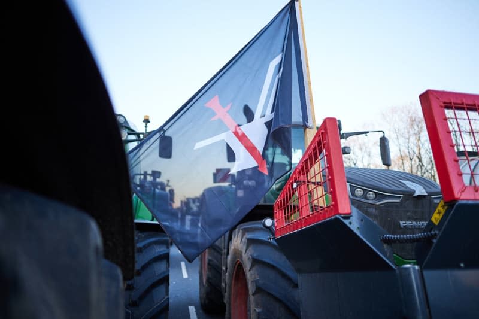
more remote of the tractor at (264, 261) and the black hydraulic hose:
the tractor
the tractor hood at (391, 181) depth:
4.69 m
